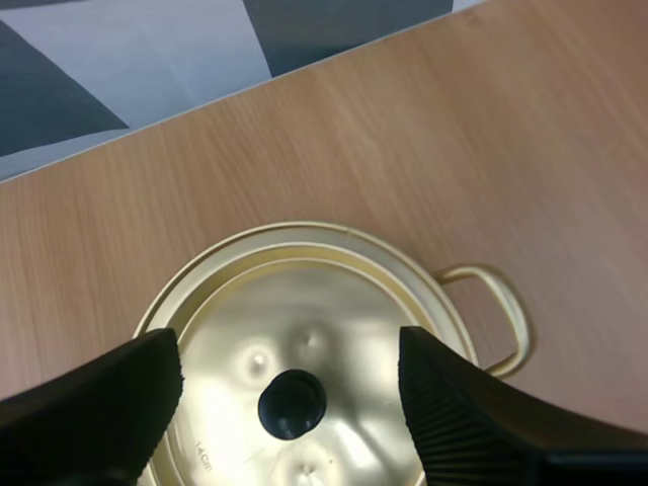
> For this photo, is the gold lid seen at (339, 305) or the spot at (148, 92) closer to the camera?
Going with the gold lid seen at (339, 305).
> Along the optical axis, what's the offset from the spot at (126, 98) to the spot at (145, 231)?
Depth difference is -0.044 m.
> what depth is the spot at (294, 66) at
0.325 m, roughly.
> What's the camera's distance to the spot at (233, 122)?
The depth is 0.311 m.
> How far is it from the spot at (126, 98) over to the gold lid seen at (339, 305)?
I get 0.274 m.
